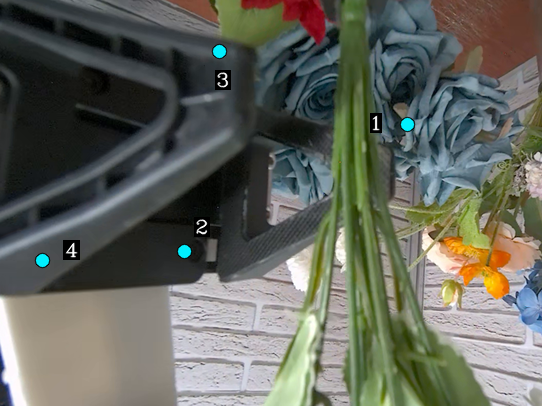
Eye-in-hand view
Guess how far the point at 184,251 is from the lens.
approx. 13.4 cm

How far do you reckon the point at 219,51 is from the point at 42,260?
approx. 5.8 cm

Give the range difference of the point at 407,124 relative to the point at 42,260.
approx. 10.0 cm

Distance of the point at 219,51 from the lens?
approx. 6.9 cm

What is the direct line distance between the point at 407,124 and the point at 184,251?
approx. 13.6 cm

